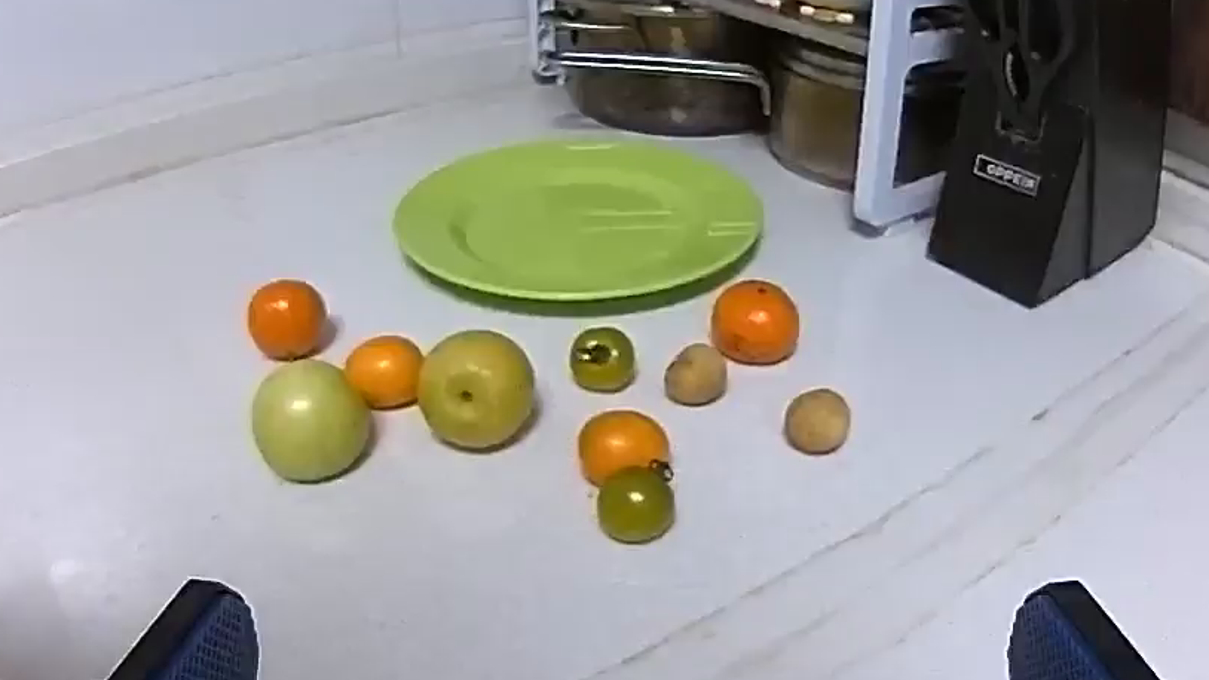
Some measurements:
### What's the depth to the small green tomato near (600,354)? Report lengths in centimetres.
Maybe 41.6cm.

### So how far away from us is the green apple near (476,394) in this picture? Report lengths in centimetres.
Estimated at 36.3cm.

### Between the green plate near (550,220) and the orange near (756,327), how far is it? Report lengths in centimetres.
That's roughly 19.1cm.

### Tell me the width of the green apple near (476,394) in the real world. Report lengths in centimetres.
4.7cm wide.

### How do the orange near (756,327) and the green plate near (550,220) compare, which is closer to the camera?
Should be the orange.

